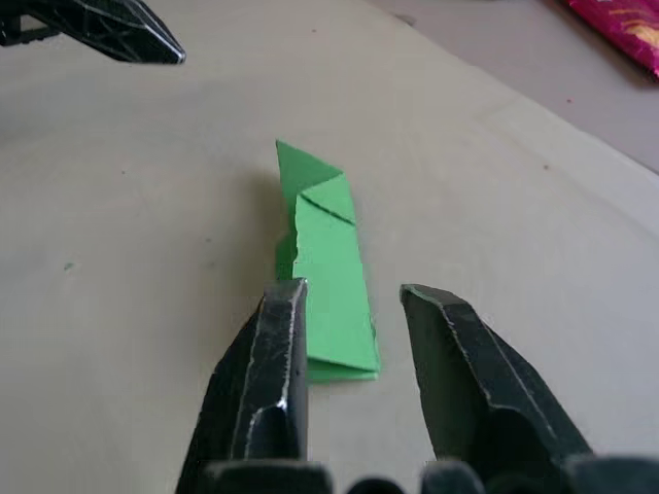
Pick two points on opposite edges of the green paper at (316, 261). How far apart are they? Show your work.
Actual span ≈ 4.1 cm
Opposite edges: (276, 268), (358, 254)
Span in pixels = √((358 - 276)² + (268 - 254)²) = 83 px
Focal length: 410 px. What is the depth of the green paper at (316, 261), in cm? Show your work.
Depth = focal length × actual span / span in pixels = 410 × 4.1 / 83 = 20.3 cm
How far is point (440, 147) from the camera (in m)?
0.264
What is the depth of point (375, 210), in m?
0.237
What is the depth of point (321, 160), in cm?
25.4
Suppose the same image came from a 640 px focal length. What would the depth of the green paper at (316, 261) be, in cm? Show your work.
Depth = focal length × actual span / span in pixels = 640 × 4.1 / 83 = 31.6 cm
